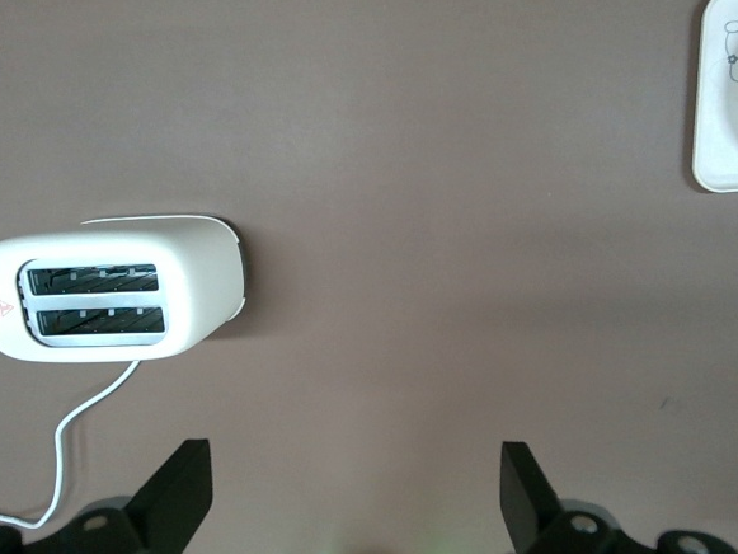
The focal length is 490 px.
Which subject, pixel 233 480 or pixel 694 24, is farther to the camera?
pixel 233 480

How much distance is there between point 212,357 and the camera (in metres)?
0.65

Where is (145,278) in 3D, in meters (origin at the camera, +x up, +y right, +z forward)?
(-0.002, -0.230, 0.515)

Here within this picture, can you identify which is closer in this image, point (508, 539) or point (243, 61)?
point (243, 61)

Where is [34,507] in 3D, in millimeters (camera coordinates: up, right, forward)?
(-336, -487, 724)

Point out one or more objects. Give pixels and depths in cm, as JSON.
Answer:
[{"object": "toaster", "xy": [109, 299], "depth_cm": 49.3}]

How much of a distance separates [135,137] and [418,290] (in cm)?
39.0

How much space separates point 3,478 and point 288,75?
0.69 meters

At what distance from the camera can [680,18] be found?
52.8 cm

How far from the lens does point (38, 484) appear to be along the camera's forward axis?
715 mm

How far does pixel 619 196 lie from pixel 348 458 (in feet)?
1.58

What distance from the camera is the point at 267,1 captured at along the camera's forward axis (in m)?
0.56

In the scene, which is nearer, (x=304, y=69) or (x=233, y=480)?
(x=304, y=69)

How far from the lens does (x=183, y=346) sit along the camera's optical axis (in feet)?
1.61

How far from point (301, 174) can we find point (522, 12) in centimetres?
30.8

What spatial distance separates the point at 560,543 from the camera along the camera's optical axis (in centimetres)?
9.8

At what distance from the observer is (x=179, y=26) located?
57.2 cm

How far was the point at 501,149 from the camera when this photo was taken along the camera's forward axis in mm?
571
